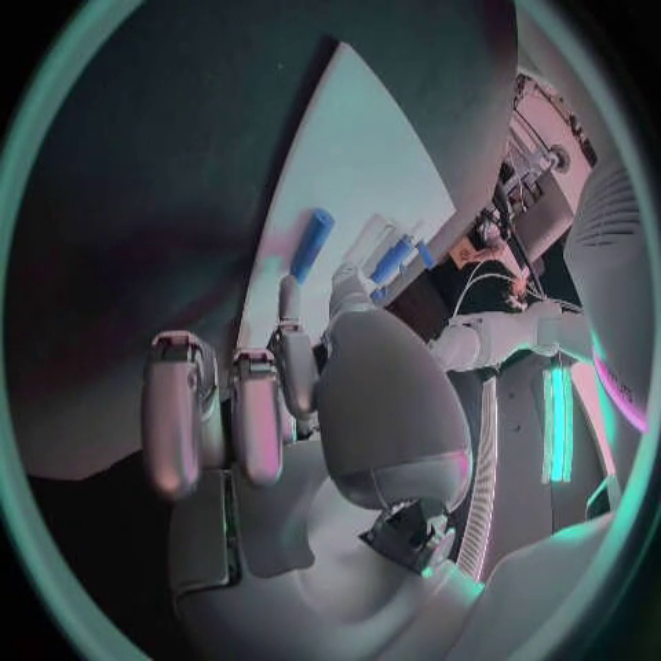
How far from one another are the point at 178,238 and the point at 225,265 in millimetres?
35

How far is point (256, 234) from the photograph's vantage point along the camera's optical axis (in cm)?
10.4

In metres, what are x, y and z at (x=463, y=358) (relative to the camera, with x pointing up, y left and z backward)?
(-0.053, -0.318, -0.357)

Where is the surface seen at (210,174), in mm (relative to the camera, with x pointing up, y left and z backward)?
(54, 50, -60)

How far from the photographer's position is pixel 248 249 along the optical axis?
109mm

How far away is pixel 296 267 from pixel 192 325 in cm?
9.0

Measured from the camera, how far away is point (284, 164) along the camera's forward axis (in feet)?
0.255

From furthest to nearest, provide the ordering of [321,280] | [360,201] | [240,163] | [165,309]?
1. [321,280]
2. [360,201]
3. [165,309]
4. [240,163]

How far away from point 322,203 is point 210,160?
0.074 metres

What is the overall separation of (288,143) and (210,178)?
0.039 meters

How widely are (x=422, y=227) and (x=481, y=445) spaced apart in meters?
2.779

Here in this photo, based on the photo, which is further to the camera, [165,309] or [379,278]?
[379,278]

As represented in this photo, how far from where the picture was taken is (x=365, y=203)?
0.137 metres

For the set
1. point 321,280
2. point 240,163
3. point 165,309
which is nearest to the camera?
point 240,163

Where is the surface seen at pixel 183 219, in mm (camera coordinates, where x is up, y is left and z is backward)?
(42, 67, -67)

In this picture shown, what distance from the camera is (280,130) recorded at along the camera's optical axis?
0.063 meters

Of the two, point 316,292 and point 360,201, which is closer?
point 360,201

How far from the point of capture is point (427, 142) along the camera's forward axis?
0.112m

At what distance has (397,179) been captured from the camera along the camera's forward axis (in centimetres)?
13.3

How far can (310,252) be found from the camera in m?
0.120

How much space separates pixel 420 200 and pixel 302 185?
16.6 centimetres

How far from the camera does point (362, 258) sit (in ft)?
0.610

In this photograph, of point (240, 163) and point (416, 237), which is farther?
point (416, 237)
